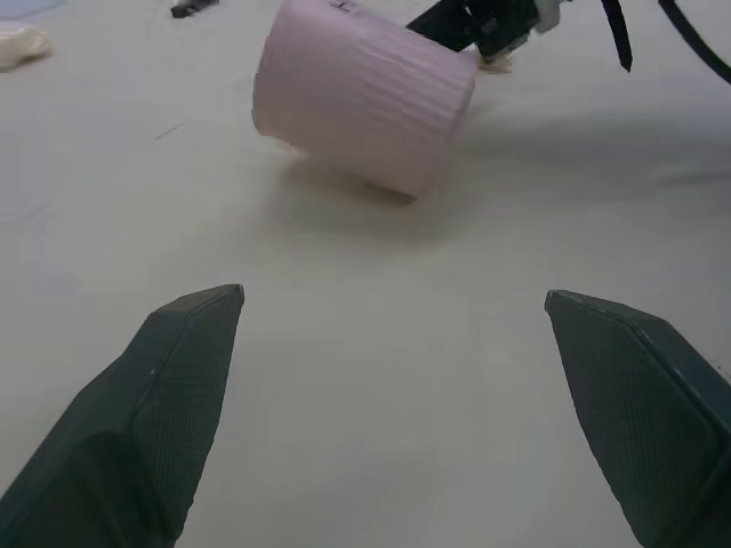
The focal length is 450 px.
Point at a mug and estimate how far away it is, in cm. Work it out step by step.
Position in the image: (360, 98)
Endpoints: (263, 50), (456, 132)
Span in pixels = sqrt((456 - 263)**2 + (132 - 50)**2) = 210 px
Real span ~ 9.8 cm
Distance from the camera = focal length * real span / span in pixels = 450 * 9.8 / 210 = 21.0 cm
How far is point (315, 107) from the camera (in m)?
0.215
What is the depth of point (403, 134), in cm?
21.4
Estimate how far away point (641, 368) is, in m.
0.069
